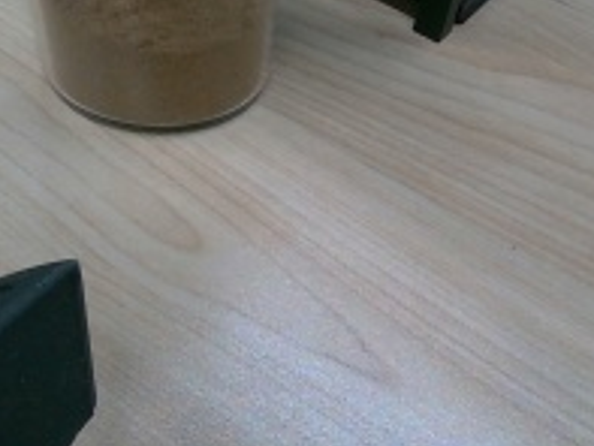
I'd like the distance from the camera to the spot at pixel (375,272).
About 134 millimeters.
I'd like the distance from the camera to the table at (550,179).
About 161 millimeters.
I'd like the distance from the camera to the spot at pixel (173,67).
About 143 millimeters.
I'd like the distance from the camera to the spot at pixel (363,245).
About 139 millimeters.
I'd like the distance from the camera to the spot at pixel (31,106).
About 155 millimeters.
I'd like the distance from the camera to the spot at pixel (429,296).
About 132 millimeters.
